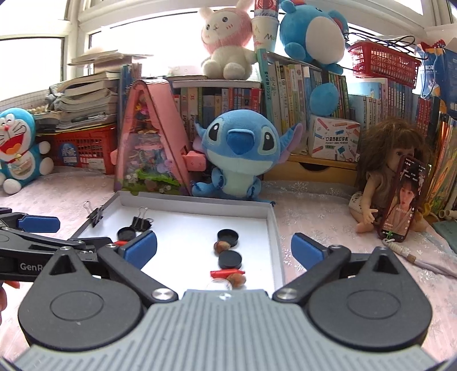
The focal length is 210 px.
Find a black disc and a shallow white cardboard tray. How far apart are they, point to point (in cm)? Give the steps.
Black disc: at (229, 258), depth ≈ 28.3 cm
Shallow white cardboard tray: at (186, 226), depth ≈ 36.0 cm
Difference in the image plane ≈ 7.9 cm
Depth difference = 36.0 − 28.3 = 7.7 cm
Straight-line distance = √(difference in the image plane² + depth difference²) = √(7.9² + 7.7²) = 11.0 cm
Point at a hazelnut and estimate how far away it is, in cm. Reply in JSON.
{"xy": [221, 246], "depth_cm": 29.8}
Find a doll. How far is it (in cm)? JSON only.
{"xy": [392, 139], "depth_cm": 31.5}
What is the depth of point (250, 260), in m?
0.294
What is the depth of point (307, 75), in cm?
45.3
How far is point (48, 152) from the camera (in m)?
0.498
